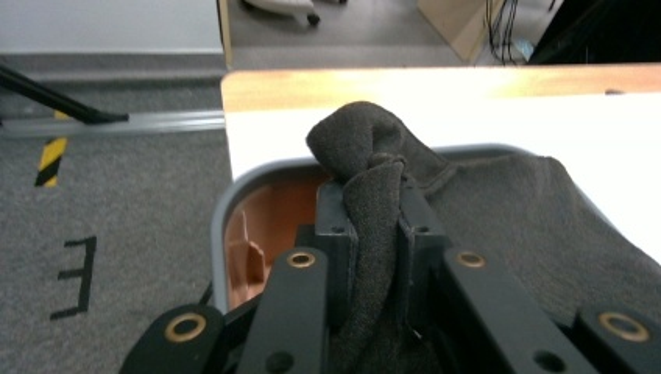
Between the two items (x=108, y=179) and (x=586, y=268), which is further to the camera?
(x=108, y=179)

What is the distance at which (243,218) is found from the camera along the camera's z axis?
16.5 centimetres

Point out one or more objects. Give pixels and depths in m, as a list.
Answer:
- grey carpet floor (117, 234): 0.869 m

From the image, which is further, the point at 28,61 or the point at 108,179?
the point at 28,61

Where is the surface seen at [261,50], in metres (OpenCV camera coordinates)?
(-0.305, -0.597, 1.475)

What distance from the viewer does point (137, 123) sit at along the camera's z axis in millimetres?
1095

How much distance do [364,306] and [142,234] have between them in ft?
3.103

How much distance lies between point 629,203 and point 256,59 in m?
1.375

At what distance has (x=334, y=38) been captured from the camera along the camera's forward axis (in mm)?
1642

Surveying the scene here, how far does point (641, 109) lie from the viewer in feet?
1.415

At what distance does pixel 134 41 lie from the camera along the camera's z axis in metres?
1.176

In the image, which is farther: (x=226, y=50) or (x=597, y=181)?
(x=226, y=50)

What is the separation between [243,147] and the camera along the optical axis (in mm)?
284

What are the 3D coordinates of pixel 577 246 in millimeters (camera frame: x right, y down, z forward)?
(117, 29, 160)

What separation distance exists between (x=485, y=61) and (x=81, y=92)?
5.729 ft

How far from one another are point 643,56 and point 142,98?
6.175 ft

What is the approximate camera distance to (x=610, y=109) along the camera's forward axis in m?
0.420

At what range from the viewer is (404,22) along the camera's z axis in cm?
187.2
